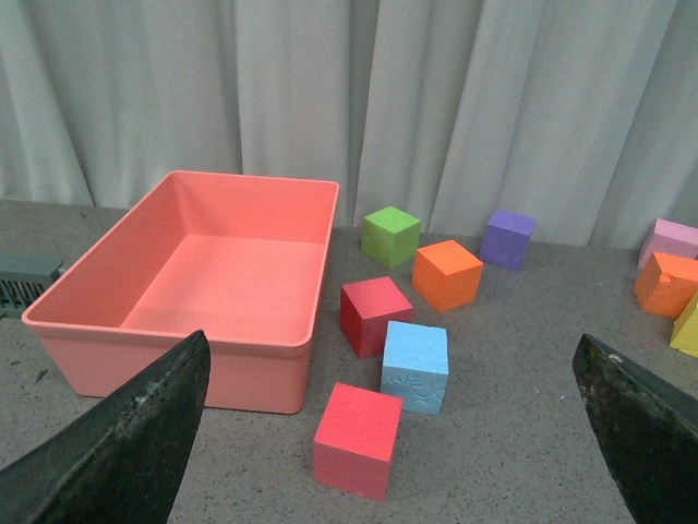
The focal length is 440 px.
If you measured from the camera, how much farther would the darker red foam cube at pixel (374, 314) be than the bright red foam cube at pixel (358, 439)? That's about 11.9 centimetres.
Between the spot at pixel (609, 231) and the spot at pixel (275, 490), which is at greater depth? The farther one is the spot at pixel (609, 231).
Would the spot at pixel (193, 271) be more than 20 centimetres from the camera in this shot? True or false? True.
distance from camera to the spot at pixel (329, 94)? That's 61.2 centimetres.
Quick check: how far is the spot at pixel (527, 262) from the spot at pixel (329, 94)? The distance is about 39.0 centimetres.
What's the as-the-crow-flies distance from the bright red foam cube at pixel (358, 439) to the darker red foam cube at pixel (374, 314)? The distance is about 14.5 centimetres.
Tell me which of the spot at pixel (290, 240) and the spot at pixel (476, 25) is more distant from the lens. The spot at pixel (290, 240) is deeper.
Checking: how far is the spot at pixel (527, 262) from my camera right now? About 67.4 centimetres.
